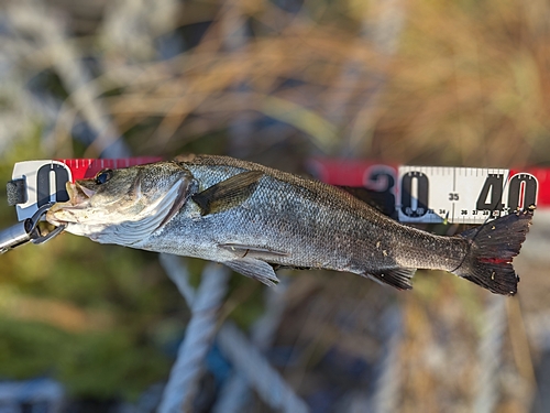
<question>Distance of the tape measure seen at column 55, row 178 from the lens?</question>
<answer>Seen from the camera, the tape measure seen at column 55, row 178 lies at a depth of 44.5 centimetres.</answer>
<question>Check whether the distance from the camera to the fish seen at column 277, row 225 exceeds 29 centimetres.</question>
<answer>yes</answer>
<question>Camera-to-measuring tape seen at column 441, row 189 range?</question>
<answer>In camera coordinates, the measuring tape seen at column 441, row 189 has a depth of 49.2 centimetres.</answer>
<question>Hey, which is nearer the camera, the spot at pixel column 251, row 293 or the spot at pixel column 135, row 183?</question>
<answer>In this photo, of the spot at pixel column 251, row 293 and the spot at pixel column 135, row 183, the one closer to the camera is the spot at pixel column 135, row 183.</answer>
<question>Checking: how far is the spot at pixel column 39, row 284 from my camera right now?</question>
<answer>The spot at pixel column 39, row 284 has a depth from the camera of 58.1 centimetres.</answer>
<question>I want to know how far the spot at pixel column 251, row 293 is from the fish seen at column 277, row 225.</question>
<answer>The actual distance between the spot at pixel column 251, row 293 and the fish seen at column 277, row 225 is close to 24.9 centimetres.</answer>
